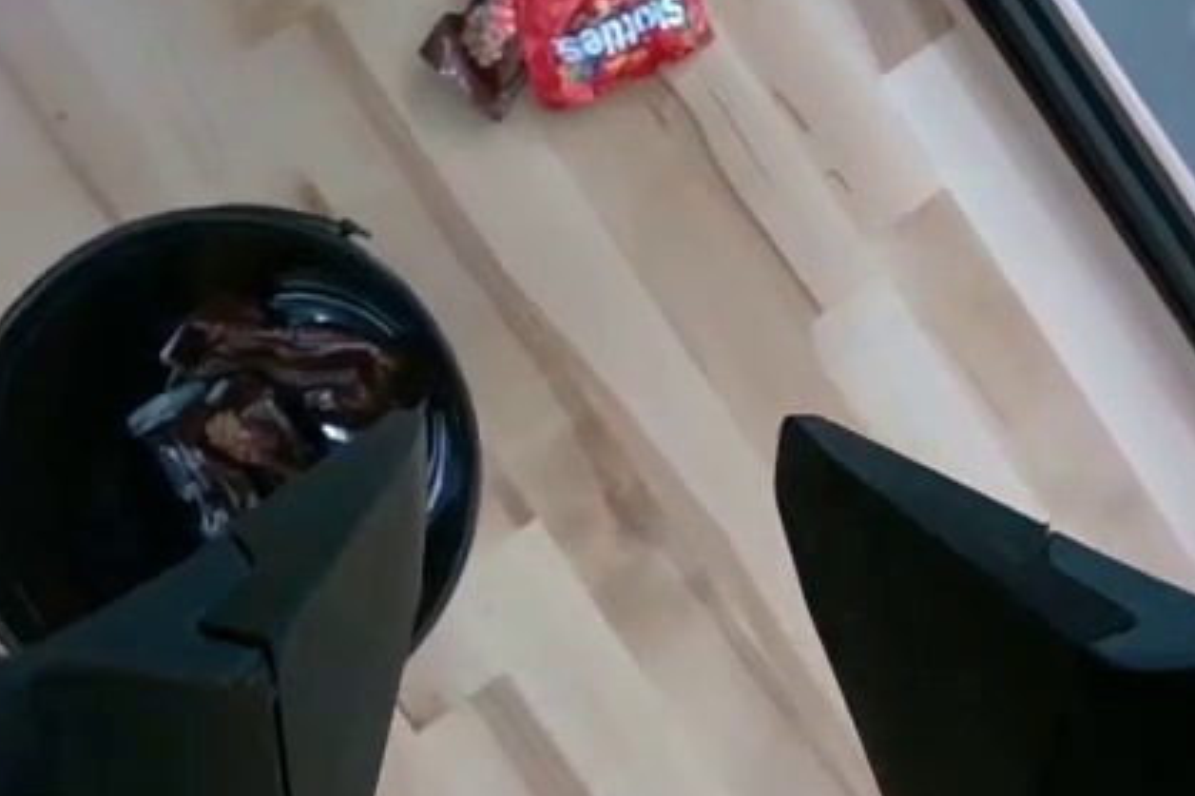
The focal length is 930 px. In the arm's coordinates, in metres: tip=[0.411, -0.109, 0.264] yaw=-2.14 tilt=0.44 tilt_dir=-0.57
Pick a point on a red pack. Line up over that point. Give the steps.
Red pack: pixel (614, 18)
Going straight down, the gripper lands at: (569, 408)
Gap right in the picture: about 0.017 m
Gap up in the picture: about 0.155 m
Picture right, in the arm's axes = (cos(yaw), sin(yaw)) = (cos(-2.14), sin(-2.14)) = (-0.539, -0.842)
Picture up, in the arm's axes = (-sin(yaw), cos(yaw)) = (0.842, -0.539)
Move = gap right * picture right + gap up * picture up = 0.017 * (-0.539, -0.842) + 0.155 * (0.842, -0.539) = (0.121, -0.098) m
Goal = tip + move = (0.411, -0.109) + (0.121, -0.098) = (0.532, -0.207) m
Length of the move = sqrt(0.121^2 + (-0.098)^2) = 0.156 m
Lined up before the move (within 0.02 m)? 0.156 >= 0.02, so no
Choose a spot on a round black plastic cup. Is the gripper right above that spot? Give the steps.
Round black plastic cup: pixel (69, 514)
Going straight down, the gripper lands at: (569, 408)
Gap right in the picture: about -0.167 m
Gap up in the picture: about -0.034 m
Picture right, in the arm's axes = (cos(yaw), sin(yaw)) = (cos(-2.14), sin(-2.14)) = (-0.539, -0.842)
Picture up, in the arm's axes = (-sin(yaw), cos(yaw)) = (0.842, -0.539)
Move = gap right * picture right + gap up * picture up = -0.167 * (-0.539, -0.842) + (-0.034) * (0.842, -0.539) = (0.061, 0.159) m
Goal = tip + move = (0.411, -0.109) + (0.061, 0.159) = (0.472, 0.050) m
Length of the move = sqrt(0.061^2 + 0.159^2) = 0.170 m
Lined up (within 0.02 m)? 0.170 >= 0.02, so no
